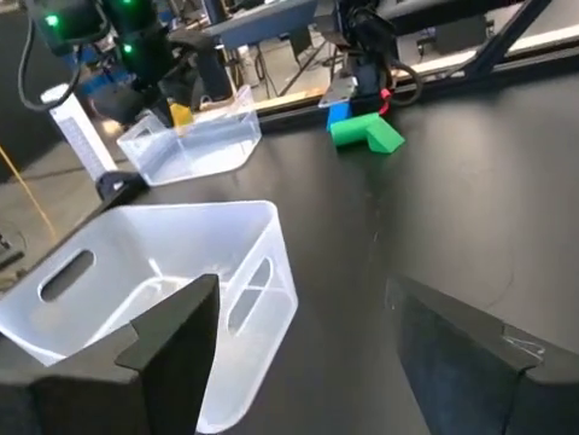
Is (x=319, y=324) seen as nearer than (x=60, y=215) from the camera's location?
Yes

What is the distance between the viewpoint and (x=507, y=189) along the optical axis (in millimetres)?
342

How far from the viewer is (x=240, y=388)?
24.0cm

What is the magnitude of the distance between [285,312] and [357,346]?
5.8 centimetres

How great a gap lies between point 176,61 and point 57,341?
0.37 meters

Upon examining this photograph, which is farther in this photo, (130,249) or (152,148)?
(152,148)

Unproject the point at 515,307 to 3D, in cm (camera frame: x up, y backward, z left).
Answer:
(-5.6, -24.7, -13.9)

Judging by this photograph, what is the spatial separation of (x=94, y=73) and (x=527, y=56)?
54.8 cm

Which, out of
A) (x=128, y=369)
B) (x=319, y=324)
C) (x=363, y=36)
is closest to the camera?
(x=128, y=369)

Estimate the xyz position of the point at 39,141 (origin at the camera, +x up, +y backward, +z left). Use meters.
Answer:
(0.823, -4.106, 2.735)

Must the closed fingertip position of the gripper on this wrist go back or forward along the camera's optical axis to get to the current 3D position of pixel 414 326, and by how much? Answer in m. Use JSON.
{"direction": "back", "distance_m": 0.019}

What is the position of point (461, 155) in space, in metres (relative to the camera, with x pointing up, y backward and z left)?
(0.063, -0.406, -0.174)

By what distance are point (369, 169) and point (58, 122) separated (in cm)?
236.9

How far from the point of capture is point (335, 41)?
1.760 feet

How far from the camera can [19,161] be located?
12.788ft

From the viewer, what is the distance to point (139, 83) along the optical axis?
0.49 metres

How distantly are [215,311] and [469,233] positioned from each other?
267 millimetres

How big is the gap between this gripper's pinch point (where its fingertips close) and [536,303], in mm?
202

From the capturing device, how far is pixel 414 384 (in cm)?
9.2

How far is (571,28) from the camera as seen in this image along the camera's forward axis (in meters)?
0.55

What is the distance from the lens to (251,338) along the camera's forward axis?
0.25 m

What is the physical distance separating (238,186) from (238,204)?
0.739 feet

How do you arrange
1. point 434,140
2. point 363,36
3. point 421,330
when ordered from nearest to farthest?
point 421,330, point 434,140, point 363,36

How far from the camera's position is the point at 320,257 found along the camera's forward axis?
340 millimetres

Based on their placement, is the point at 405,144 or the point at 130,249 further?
the point at 405,144

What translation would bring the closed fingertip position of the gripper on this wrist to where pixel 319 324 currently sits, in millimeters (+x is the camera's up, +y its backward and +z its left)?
(-56, -171, -17)

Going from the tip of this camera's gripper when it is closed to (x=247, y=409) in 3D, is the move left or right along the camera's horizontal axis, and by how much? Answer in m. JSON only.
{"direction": "left", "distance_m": 0.030}
